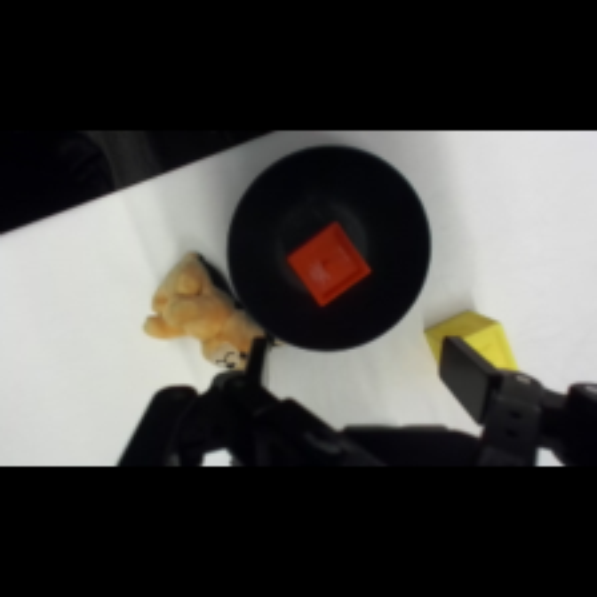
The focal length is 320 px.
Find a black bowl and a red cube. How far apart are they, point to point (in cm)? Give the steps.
Black bowl: pixel (267, 219), depth ≈ 31.8 cm
Red cube: pixel (331, 262), depth ≈ 32.8 cm
Gap across the image ≈ 7.6 cm
Depth gap = 32.8 - 31.8 = 1.0 cm
Straight-line distance = √(gap across the image² + depth gap²) = √(7.6² + 1.0²) = 7.7 cm
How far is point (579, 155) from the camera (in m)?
0.33
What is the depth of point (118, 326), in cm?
35.0
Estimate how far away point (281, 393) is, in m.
0.37
